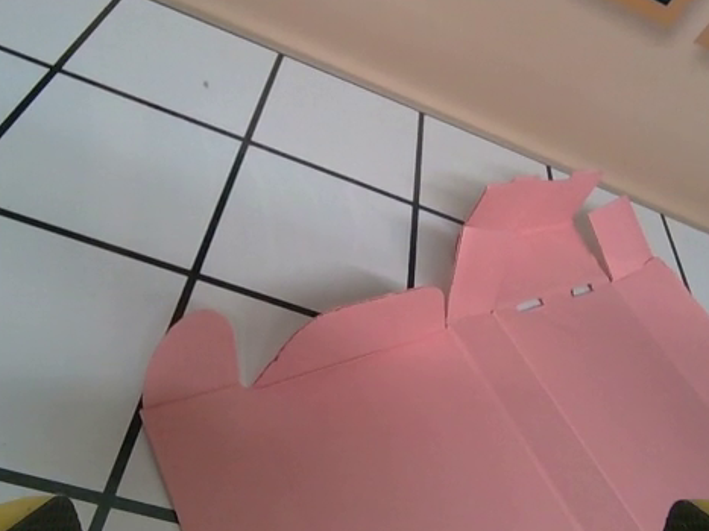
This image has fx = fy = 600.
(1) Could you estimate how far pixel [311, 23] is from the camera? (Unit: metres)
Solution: Roughly 0.416 metres.
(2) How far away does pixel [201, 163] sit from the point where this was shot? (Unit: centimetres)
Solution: Approximately 30.3 centimetres.
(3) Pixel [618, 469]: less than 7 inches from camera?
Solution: No
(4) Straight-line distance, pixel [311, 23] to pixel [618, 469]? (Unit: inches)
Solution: Roughly 13.1 inches in a straight line.
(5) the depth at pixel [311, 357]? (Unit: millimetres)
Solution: Around 242 millimetres.
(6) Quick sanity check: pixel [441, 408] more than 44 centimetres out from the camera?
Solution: No
